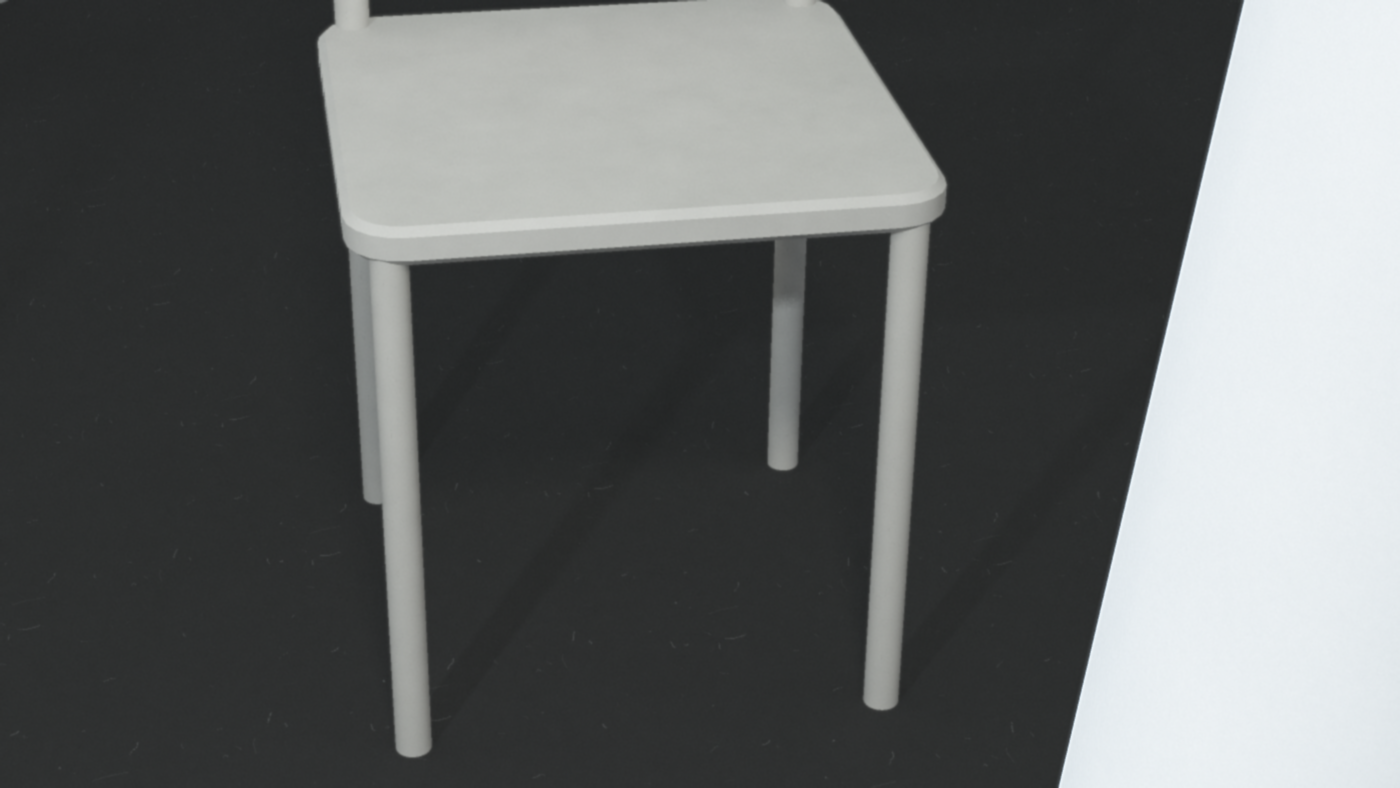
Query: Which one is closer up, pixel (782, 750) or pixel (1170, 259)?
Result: pixel (782, 750)
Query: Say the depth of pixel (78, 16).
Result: about 3.34 meters
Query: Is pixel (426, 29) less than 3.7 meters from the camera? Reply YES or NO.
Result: YES
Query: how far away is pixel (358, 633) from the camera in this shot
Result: about 2.10 meters
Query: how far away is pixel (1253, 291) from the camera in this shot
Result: about 0.21 meters
